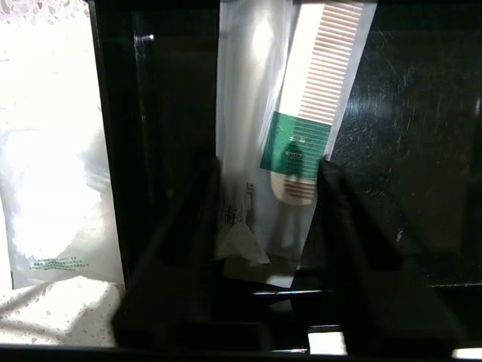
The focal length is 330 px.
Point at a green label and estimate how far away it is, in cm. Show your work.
Pixel: (298, 134)
Opposite edges: (267, 139), (323, 154)
Span in the image = √((323 - 267)² + (154 - 139)²) = 58 px
True span ≈ 2.8 cm
Distance = focal length × true span / span in the image = 330 × 2.8 / 58 = 15.9 cm
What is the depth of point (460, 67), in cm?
15.6
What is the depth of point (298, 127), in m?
0.157
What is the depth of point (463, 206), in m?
0.172
